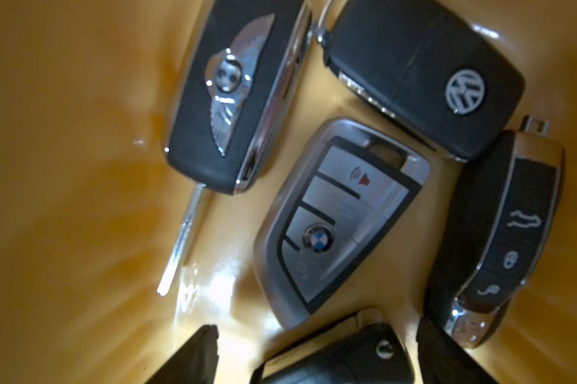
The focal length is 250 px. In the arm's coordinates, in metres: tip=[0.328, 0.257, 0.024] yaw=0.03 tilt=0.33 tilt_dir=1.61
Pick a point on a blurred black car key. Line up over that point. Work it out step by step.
Blurred black car key: at (332, 375)
Where the gripper would land: (313, 318)
Error right in the picture ≈ 0.007 m
Error up in the picture ≈ -0.012 m
Picture right, in the arm's axes = (cos(yaw), sin(yaw)) = (cos(0.03), sin(0.03)) = (1.000, 0.030)
Picture up, in the arm's axes = (-sin(yaw), cos(yaw)) = (-0.030, 1.000)
Move = error right × picture right + error up × picture up = 0.007 × (1.000, 0.030) + (-0.012) × (-0.030, 1.000) = (0.007, -0.012) m
Target = tip + move = (0.328, 0.257) + (0.007, -0.012) = (0.335, 0.245) m
Distance to move = √(0.007² + (-0.012)²) = 0.014 m
Lined up already (within 0.02 m)? 0.014 < 0.02, so yes
